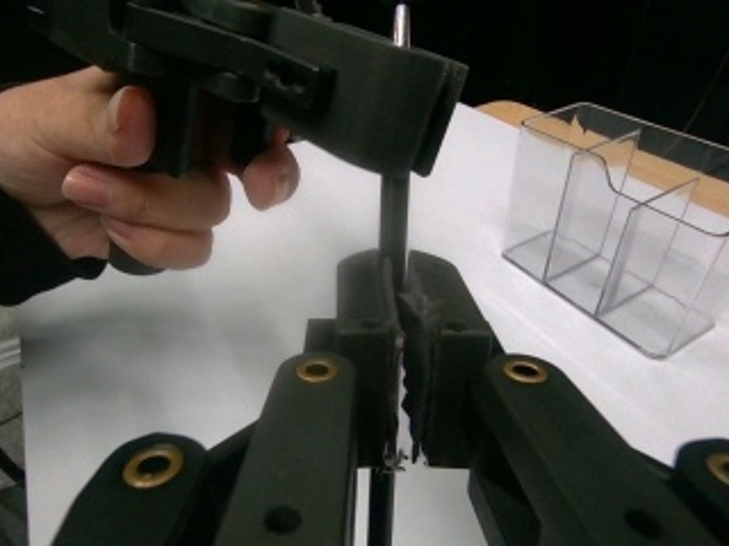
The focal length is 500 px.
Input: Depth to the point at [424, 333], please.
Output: 7.9 cm.
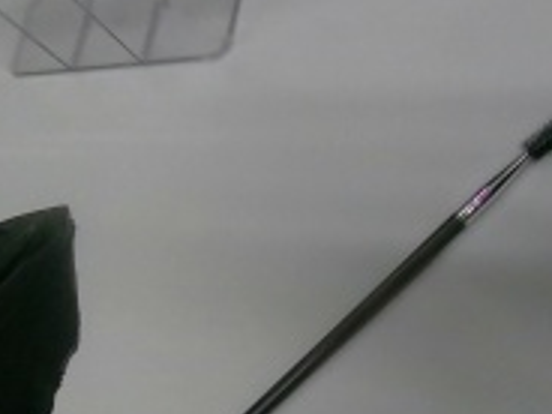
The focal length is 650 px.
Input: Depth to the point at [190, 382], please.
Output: 23.1 cm.
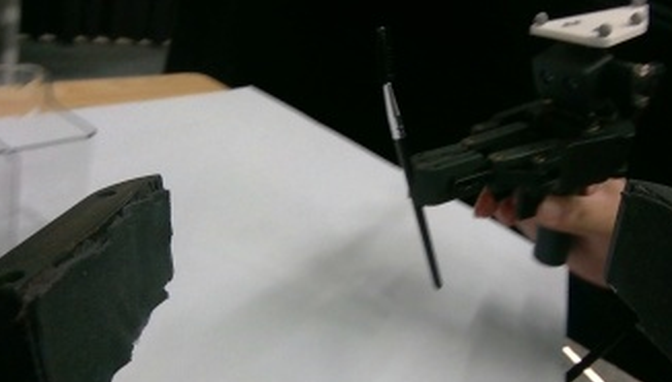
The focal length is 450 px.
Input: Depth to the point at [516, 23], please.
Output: 103.1 cm.
